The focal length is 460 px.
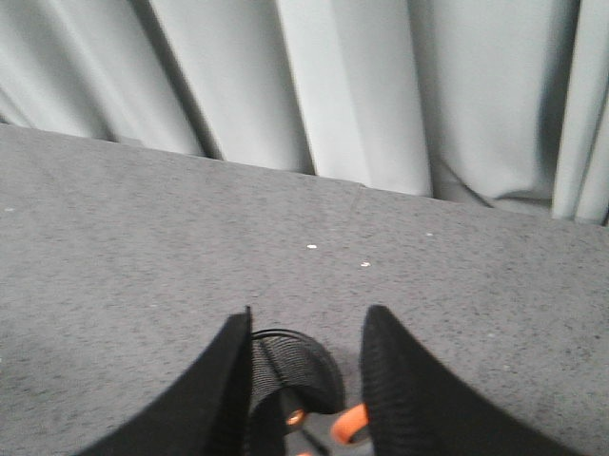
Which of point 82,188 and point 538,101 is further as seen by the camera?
point 82,188

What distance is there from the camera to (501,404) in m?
0.34

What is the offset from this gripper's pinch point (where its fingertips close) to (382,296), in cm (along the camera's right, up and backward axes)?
(6.5, -3.8, -29.8)

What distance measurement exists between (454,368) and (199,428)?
1.110 ft

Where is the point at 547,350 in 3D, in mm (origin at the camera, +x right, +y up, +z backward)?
(185, -102, -364)

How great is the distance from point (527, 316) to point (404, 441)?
13.92 inches

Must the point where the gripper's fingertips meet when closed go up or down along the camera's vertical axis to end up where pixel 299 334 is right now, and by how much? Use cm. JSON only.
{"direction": "down", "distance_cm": 4.4}

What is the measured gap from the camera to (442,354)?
37.4cm

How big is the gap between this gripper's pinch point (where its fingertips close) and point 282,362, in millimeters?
217

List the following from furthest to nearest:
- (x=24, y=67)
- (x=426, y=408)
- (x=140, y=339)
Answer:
(x=24, y=67) > (x=140, y=339) > (x=426, y=408)

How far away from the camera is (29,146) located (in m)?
0.65

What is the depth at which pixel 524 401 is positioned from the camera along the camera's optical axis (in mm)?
343

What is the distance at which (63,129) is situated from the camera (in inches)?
25.62

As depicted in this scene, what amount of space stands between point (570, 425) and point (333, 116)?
1.036ft

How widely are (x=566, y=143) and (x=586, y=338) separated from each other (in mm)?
158

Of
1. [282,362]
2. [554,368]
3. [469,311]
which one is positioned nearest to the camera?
[282,362]

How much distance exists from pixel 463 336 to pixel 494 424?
0.34 m

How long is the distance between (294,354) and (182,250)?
0.716 ft

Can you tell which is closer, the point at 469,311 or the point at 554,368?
the point at 554,368

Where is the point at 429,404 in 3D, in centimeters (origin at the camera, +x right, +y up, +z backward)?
(1.8, -2.8, -7.1)

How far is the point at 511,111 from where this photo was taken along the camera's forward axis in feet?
1.38

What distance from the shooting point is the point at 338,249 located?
45.5 centimetres

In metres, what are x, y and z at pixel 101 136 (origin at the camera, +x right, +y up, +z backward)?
(-0.289, 0.114, -0.655)

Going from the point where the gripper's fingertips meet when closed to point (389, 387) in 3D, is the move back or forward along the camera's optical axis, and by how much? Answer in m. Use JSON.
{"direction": "back", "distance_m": 0.034}

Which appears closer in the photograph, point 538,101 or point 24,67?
point 538,101

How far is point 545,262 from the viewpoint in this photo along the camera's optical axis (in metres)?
0.41

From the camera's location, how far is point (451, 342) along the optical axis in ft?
1.25
